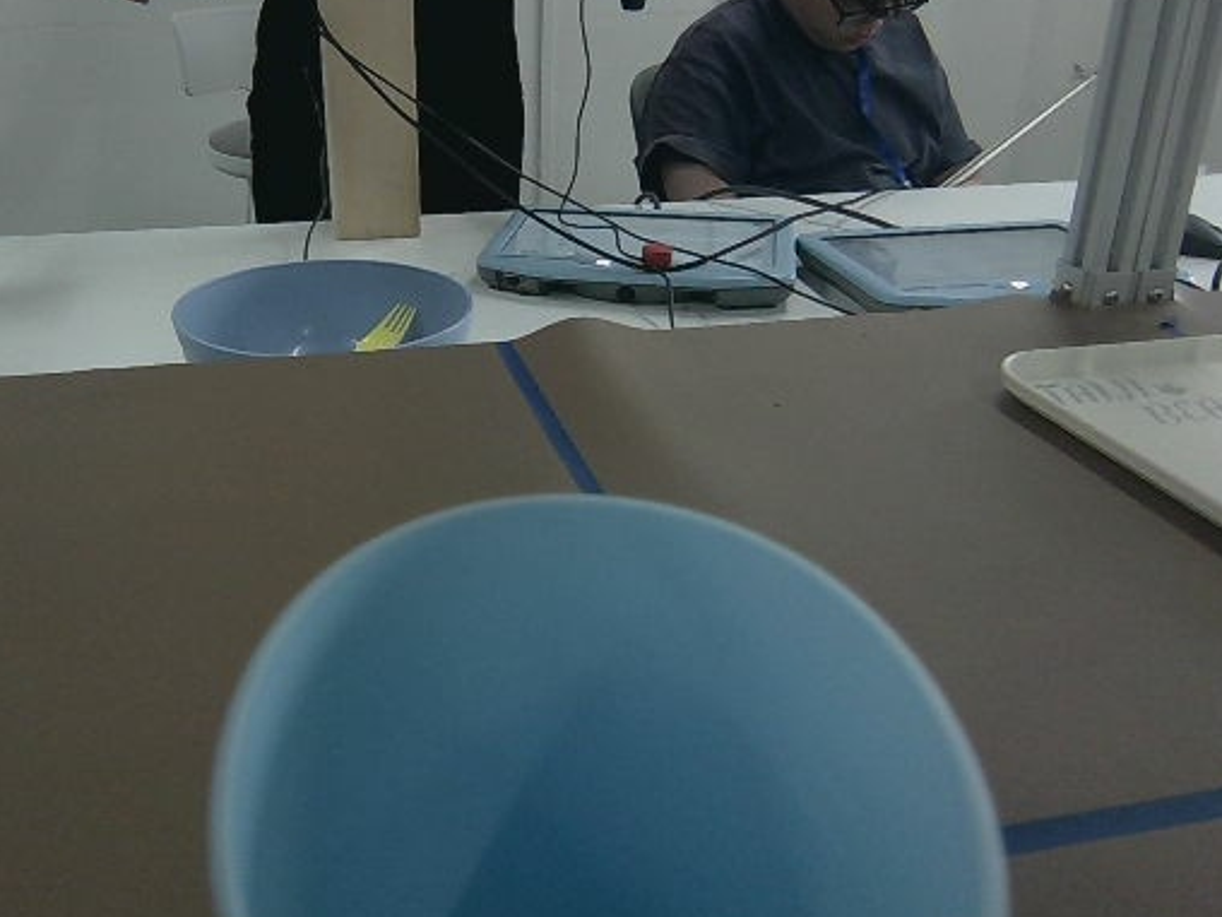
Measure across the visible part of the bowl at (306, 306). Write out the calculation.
Physical size ≈ 19.6 cm
Opposite edges: (171, 317), (469, 297)
Size in the image = √((469 - 171)² + (317 - 297)²) = 299 px
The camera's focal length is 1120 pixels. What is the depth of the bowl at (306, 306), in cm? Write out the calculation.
Depth = focal length · physical size / size in the image = 1120 · 19.6 / 299 = 73.4 cm
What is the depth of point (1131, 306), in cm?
69.5
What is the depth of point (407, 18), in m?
1.15
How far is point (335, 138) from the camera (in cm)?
117.1
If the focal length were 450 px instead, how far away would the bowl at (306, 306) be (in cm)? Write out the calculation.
Depth = focal length · physical size / size in the image = 450 · 19.6 / 299 = 29.5 cm
